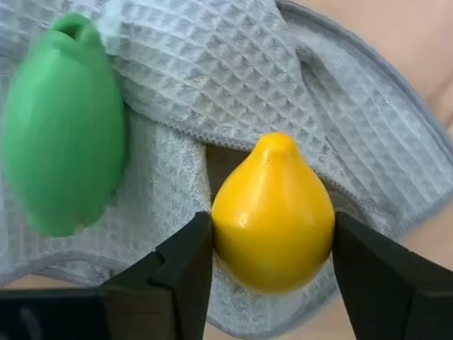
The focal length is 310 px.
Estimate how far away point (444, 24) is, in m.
0.15
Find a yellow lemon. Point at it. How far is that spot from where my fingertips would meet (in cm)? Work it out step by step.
Where the fingertips would meet: pixel (271, 226), depth ≈ 11.0 cm
Yellow lemon: pixel (271, 222), depth ≈ 8.8 cm
Ahead = object depth - fingertip depth = 8.8 - 11.0 = -2.2 cm
Right of the fingertips ≈ -0.2 cm
Down from the fingertips ≈ -0.5 cm
Total distance = sqrt(ahead^2 + right^2 + down^2) = sqrt((-2.2)^2 + (-0.2)^2 + (-0.5)^2) = 2.3 cm
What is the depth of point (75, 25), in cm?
12.3
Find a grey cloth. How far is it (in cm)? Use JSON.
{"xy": [223, 76], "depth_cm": 13.4}
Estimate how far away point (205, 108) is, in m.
0.13
